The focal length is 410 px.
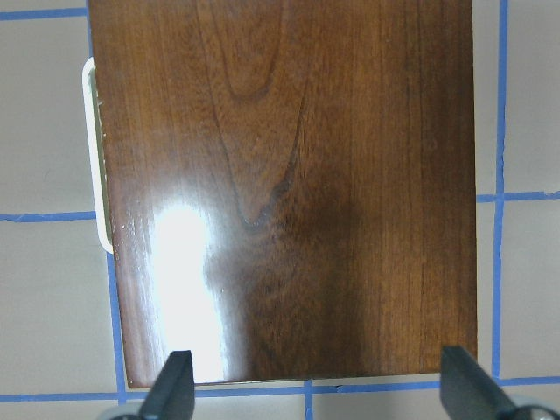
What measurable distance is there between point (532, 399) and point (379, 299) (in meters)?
0.388

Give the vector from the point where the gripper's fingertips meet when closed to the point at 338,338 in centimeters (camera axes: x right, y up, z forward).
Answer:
(2.8, -3.5, 13.6)

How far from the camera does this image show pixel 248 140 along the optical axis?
0.280 metres

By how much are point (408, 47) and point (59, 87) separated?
418 millimetres

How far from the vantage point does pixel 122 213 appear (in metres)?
0.285

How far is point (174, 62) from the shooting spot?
0.274 metres

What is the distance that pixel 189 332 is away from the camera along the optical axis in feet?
0.972

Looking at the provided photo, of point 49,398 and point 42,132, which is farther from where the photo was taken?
point 49,398

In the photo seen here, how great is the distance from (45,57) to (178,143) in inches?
12.92

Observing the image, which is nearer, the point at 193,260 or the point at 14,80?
the point at 193,260

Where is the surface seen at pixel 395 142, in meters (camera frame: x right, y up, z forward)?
(0.077, 0.048, 0.279)

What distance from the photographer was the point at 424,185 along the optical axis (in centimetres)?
28.3

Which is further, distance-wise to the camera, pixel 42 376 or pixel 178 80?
pixel 42 376

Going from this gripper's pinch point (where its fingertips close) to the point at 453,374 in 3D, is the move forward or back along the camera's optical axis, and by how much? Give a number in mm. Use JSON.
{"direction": "back", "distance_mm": 27}

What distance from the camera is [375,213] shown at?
0.285 meters

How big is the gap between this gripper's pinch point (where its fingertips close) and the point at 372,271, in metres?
0.140

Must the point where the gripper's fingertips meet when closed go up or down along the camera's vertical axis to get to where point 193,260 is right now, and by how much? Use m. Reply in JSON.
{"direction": "up", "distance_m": 0.023}

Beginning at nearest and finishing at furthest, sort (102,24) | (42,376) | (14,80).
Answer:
(102,24) < (14,80) < (42,376)

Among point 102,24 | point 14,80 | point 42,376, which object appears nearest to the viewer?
point 102,24

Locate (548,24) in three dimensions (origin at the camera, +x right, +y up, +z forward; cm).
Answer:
(31.5, 22.2, 47.8)

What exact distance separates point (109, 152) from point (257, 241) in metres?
0.119

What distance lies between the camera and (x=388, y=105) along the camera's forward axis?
0.907ft

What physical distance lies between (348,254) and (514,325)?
35.7 centimetres

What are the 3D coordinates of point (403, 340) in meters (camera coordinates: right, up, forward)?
(0.088, -0.094, 0.296)

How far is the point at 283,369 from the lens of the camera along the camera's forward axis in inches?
11.78

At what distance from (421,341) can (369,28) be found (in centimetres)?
22.3

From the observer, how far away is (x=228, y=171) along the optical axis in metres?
0.282
